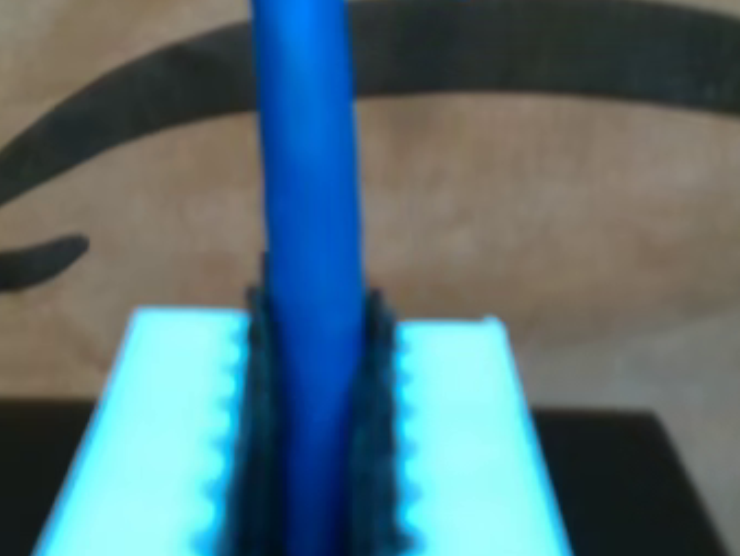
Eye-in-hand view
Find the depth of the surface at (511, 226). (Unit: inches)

12.8 in

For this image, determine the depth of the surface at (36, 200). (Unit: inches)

13.1 in

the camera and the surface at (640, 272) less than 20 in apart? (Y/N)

Y

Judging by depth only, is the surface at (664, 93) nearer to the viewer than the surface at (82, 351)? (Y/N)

Y

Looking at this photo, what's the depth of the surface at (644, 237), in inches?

12.7 in

